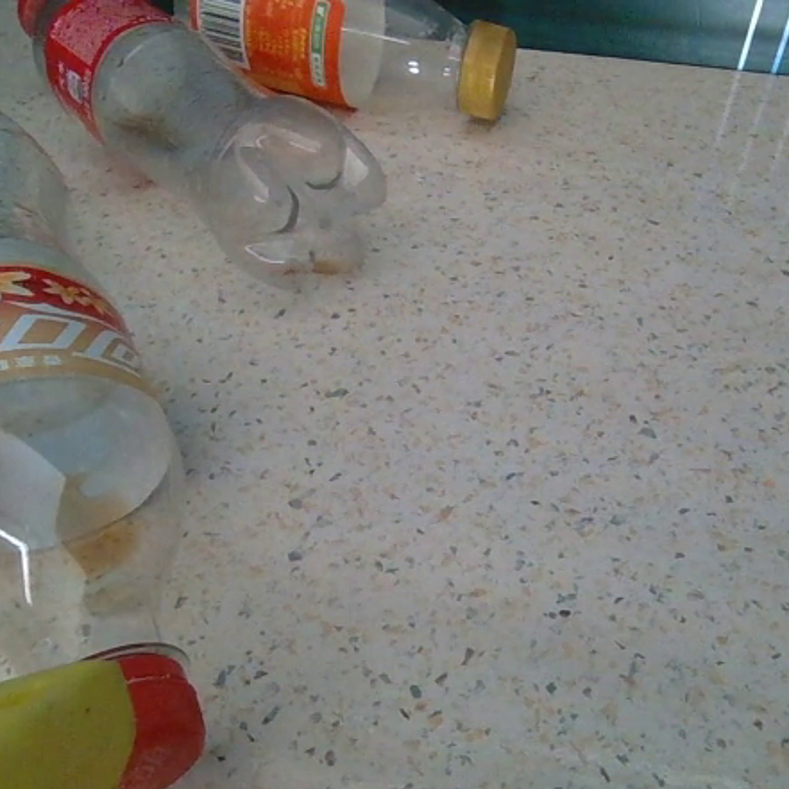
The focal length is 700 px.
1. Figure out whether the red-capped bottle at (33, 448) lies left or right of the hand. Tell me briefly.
The red-capped bottle at (33, 448)? left.
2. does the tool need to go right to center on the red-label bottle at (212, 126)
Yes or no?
No
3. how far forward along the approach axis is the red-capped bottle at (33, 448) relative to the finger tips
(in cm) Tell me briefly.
6.5cm.
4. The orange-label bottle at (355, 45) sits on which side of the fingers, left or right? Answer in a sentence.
For the orange-label bottle at (355, 45), it's left.
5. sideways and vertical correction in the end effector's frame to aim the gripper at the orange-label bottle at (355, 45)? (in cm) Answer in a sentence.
Go 5.3cm left and 9.2cm up.
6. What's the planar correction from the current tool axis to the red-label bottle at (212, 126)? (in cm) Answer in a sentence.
It's 9.1cm left and 6.2cm up.
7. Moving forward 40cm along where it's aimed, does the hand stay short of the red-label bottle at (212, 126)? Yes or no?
No
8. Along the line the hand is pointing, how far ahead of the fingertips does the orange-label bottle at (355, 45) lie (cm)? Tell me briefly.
Still 30.0cm.
